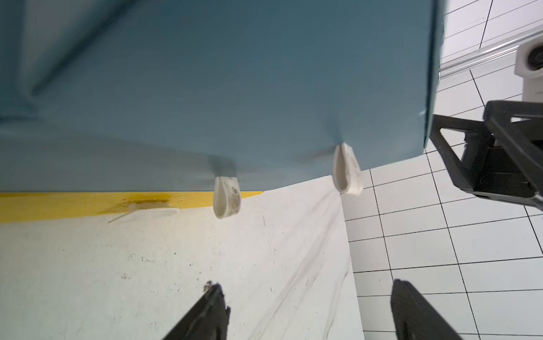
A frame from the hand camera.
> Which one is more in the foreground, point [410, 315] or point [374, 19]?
point [374, 19]
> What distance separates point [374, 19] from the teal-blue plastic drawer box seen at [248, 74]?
2.6 cm
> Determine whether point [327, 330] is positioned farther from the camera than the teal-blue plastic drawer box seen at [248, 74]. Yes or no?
yes
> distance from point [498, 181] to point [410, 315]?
16.7 cm
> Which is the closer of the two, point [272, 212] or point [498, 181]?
point [498, 181]
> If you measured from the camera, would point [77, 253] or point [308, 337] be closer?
point [77, 253]
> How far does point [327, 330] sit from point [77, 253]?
44.1 cm
